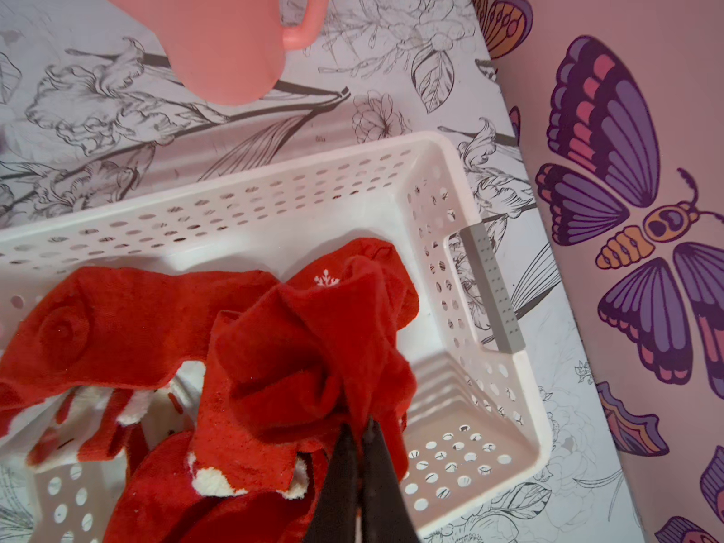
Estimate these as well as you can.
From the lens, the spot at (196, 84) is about 24 centimetres away.
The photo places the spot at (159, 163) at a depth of 24 centimetres.
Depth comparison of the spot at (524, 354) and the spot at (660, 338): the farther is the spot at (660, 338).
